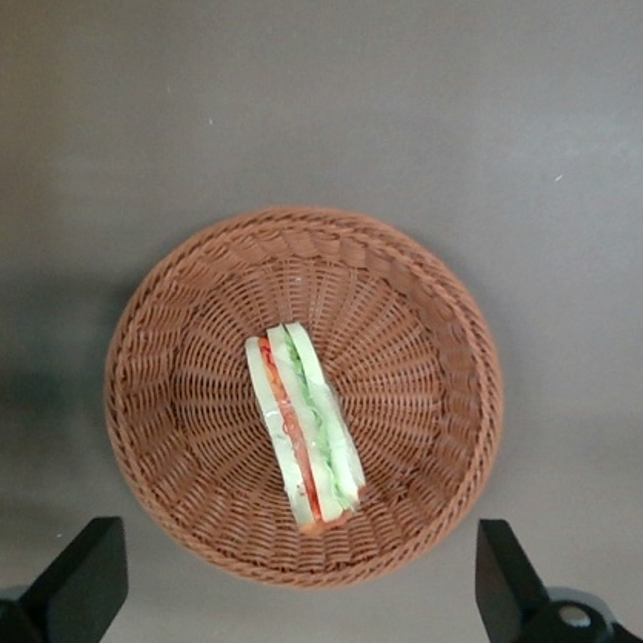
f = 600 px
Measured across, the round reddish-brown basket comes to 291 millimetres.
